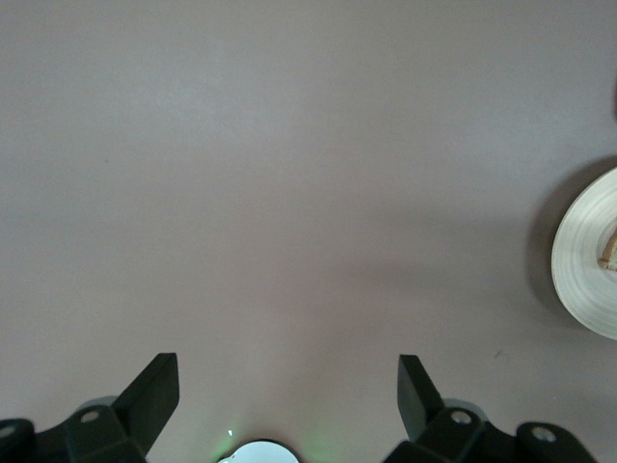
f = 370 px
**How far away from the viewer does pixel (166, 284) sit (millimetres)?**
660 millimetres

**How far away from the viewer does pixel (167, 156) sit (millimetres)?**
612 millimetres

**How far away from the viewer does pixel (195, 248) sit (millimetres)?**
644 millimetres

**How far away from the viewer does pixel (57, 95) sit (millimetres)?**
599 millimetres

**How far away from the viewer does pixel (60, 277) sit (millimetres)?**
666 millimetres

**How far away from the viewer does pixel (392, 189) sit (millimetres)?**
607 millimetres

